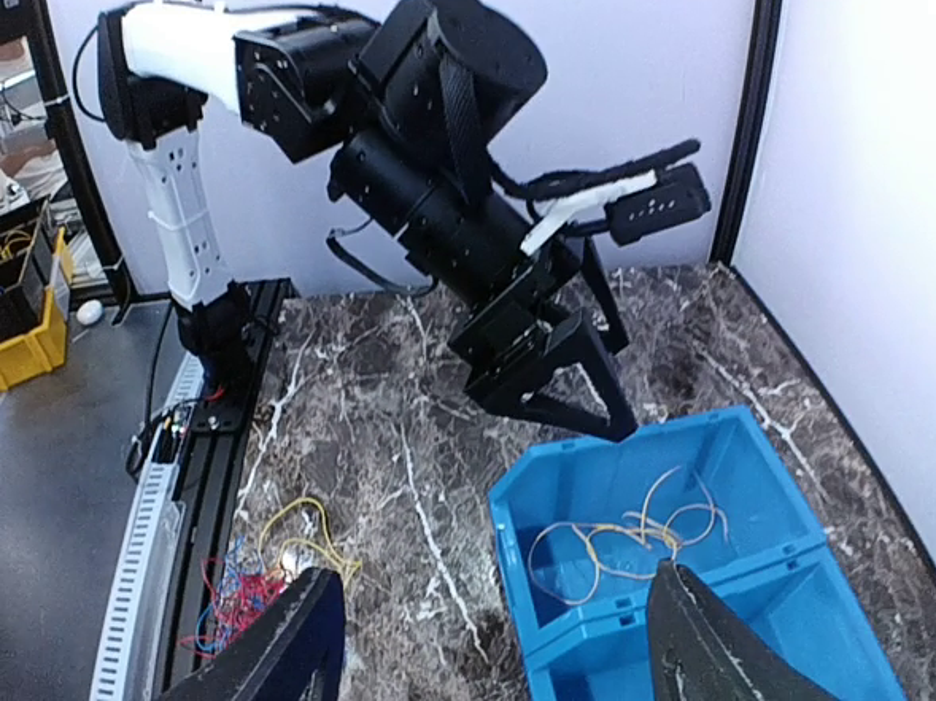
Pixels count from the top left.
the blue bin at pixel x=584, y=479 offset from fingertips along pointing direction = 29 cm
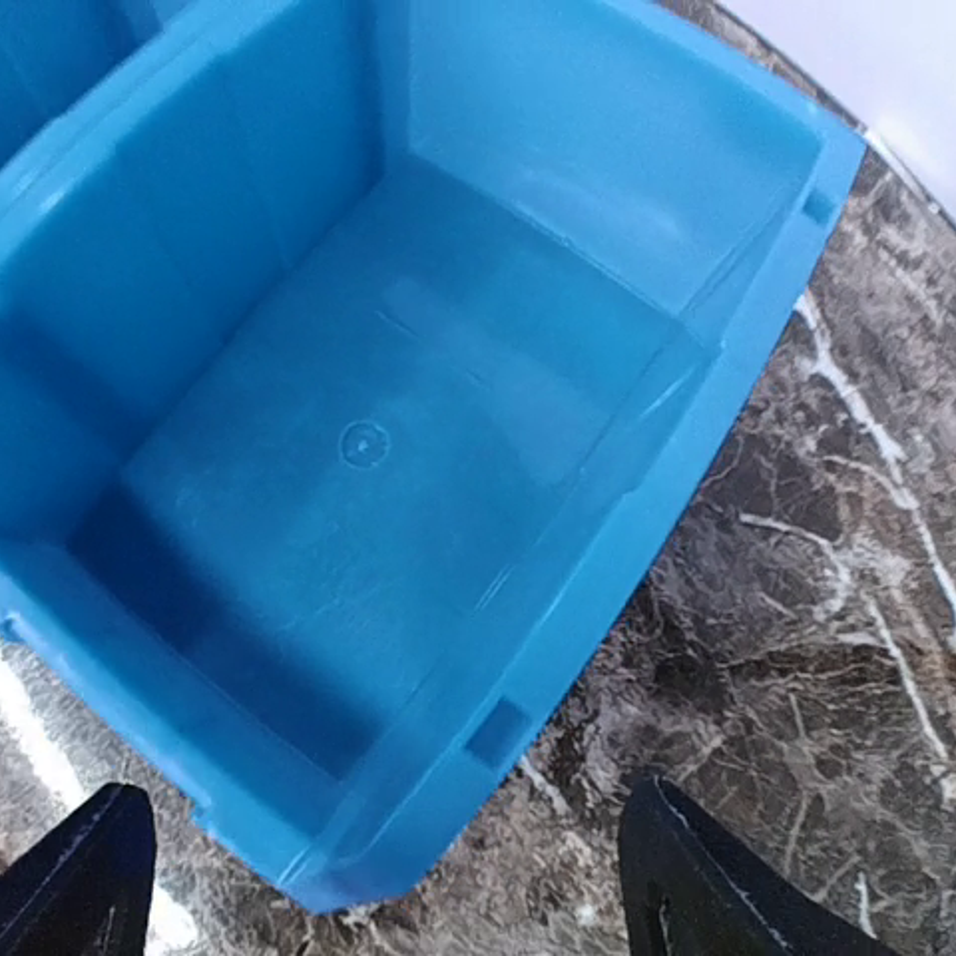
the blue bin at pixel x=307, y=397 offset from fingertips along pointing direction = 16 cm
